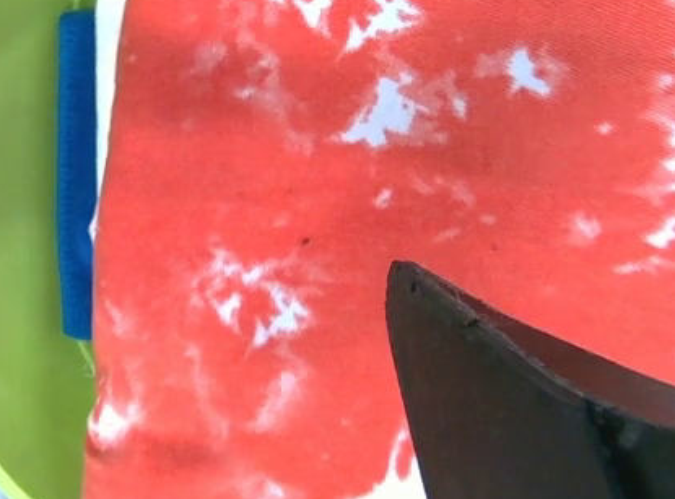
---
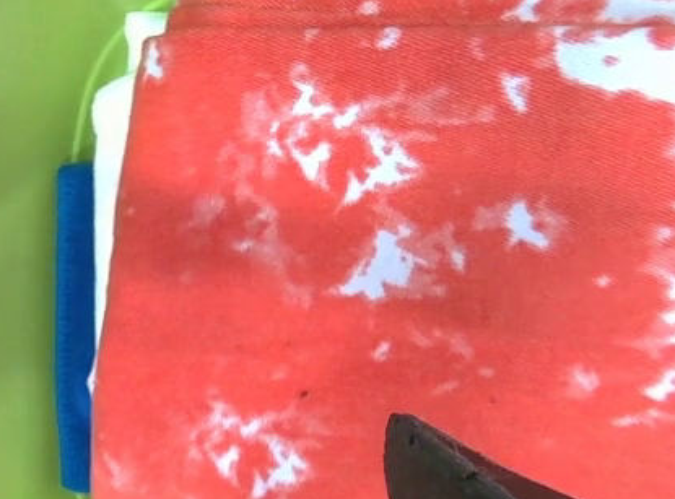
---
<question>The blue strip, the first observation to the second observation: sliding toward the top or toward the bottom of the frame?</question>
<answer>toward the bottom</answer>
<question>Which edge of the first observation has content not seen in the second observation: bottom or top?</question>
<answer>bottom</answer>
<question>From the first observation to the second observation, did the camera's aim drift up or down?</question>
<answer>up</answer>
